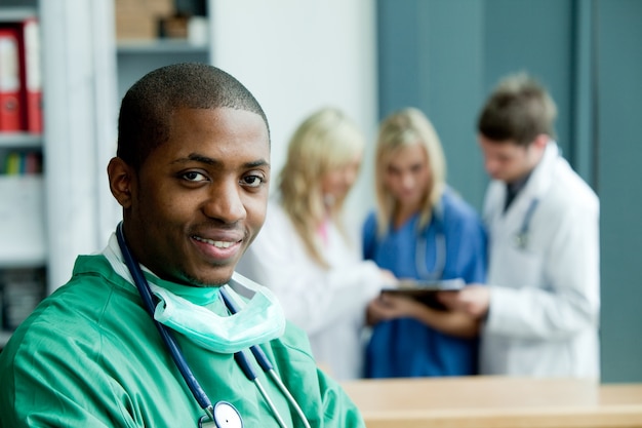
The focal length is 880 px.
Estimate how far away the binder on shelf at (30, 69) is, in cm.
290.6
